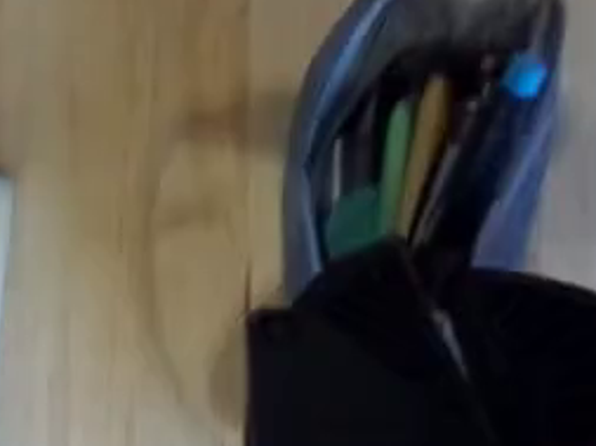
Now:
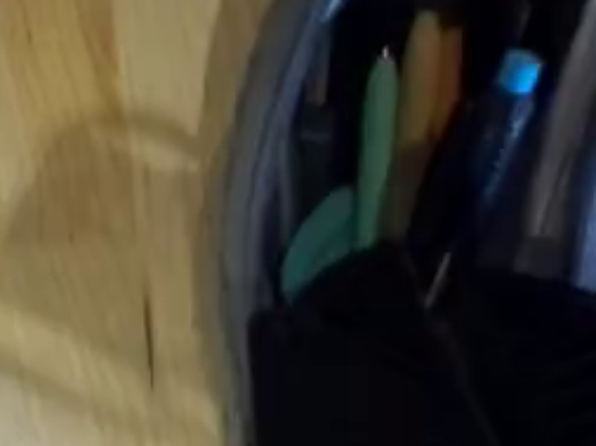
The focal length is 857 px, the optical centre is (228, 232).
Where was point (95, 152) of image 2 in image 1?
[230, 170]
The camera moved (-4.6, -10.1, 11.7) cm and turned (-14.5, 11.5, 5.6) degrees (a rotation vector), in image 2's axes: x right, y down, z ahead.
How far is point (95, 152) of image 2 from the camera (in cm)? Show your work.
In image 1: (230, 170)
Lens distortion: small
Without the rotation = (230, 170) rotated by (14.5, -11.5, -5.6) degrees = (33, -52)
Shift in y = -52 − 152 = -204 px
Pixels from centre = -52 − 232 = -284 px
Depth = (focal length × move down − pixels from centre × move ahead) ÷ shift = (857 × (-10.1) − (-284) × 11.7) ÷ (-204) = (-8655.7 − (-3322.8)) ÷ (-204) = -5332.9 ÷ (-204) = 26.1 cm
